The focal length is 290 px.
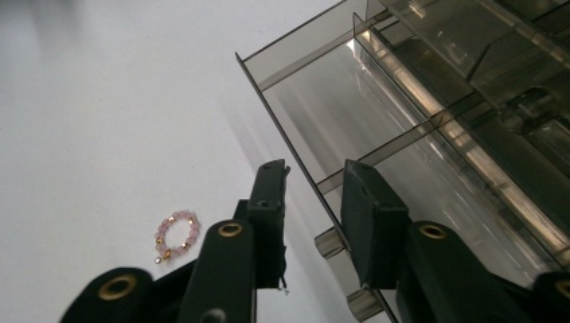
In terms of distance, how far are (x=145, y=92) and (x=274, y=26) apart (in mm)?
116

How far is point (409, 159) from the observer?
0.171 meters

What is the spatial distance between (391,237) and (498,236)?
0.113m

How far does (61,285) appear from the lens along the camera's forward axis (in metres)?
0.178

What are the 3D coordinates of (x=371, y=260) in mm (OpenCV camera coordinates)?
(22, 25, 73)

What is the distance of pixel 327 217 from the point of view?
166mm

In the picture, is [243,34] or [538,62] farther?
[243,34]

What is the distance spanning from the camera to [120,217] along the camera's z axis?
7.48 inches

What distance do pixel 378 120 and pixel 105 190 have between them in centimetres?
19.0

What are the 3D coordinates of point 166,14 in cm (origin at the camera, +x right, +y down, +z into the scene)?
(-10.9, -13.6, 26.7)

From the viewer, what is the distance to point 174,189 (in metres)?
0.191

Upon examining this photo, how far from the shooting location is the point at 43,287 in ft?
0.591

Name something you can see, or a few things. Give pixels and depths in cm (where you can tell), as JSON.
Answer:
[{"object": "bracelet", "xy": [176, 236]}, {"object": "drawer", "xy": [350, 94], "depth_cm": 19.6}]

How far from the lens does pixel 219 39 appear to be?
0.241m

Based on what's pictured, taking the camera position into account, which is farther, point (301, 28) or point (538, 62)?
point (301, 28)

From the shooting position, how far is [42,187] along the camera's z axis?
21.2cm

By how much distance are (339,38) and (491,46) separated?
0.415ft

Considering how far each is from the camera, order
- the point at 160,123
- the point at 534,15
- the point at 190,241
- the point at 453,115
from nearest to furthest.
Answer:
the point at 534,15
the point at 453,115
the point at 190,241
the point at 160,123
